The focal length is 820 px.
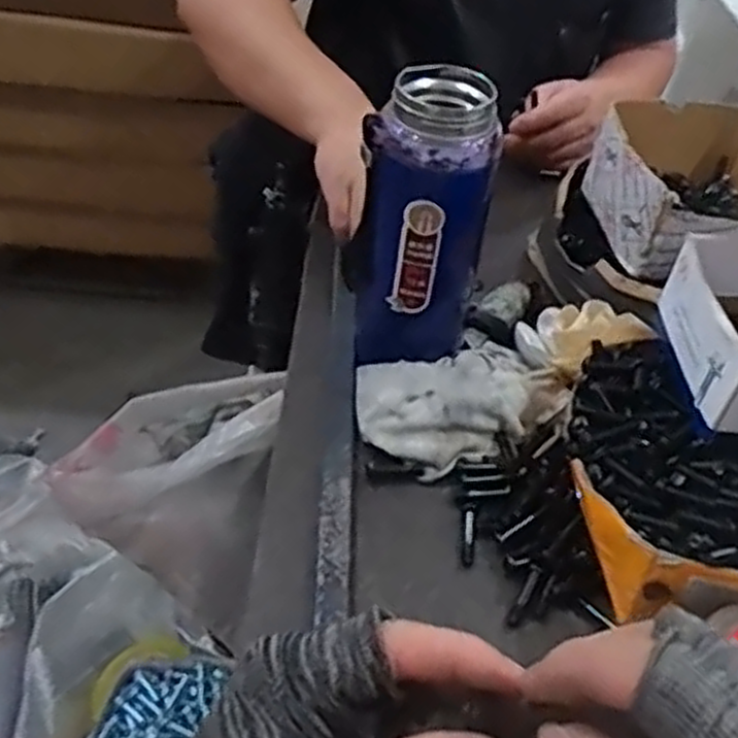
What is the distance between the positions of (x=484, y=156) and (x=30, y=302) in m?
1.18

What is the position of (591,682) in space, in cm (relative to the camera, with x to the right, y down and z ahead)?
(6.3, 8.8, 23.6)

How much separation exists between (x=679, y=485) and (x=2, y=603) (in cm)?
97.3

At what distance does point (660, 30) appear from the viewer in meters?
1.04

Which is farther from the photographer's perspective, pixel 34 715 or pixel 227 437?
pixel 34 715

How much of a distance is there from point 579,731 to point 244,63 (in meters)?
0.63

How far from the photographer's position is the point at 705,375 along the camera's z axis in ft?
1.53

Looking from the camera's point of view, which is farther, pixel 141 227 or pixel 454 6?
pixel 141 227

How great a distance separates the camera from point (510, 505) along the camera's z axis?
20.51 inches

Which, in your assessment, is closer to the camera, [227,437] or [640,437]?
[640,437]

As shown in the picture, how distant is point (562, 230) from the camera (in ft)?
2.13

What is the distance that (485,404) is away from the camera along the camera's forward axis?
21.64 inches

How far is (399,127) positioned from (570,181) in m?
0.24

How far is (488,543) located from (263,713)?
263 millimetres

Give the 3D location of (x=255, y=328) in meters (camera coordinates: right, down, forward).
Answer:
(-0.115, -0.043, 0.852)

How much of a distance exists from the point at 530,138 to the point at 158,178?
2.701ft

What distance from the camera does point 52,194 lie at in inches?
56.23

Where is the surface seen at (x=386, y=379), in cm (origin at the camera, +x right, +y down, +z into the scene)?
(1.2, 0.7, 56.3)

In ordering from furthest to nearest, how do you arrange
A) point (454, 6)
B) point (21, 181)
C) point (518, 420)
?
point (21, 181), point (454, 6), point (518, 420)

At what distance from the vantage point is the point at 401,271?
20.89 inches

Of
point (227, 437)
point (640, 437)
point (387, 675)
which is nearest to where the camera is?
point (387, 675)

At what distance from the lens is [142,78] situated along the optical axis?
1.28 m

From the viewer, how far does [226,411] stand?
2.653 feet
